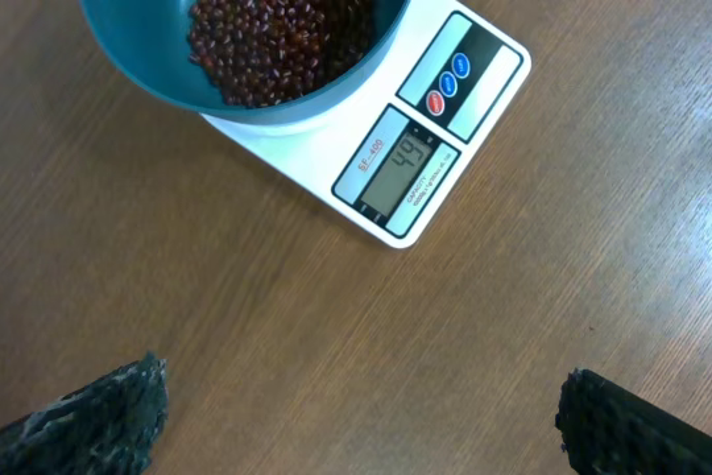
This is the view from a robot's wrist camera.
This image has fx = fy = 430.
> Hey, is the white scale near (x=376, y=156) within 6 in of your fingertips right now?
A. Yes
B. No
B
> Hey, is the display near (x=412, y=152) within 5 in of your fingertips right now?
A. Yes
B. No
B
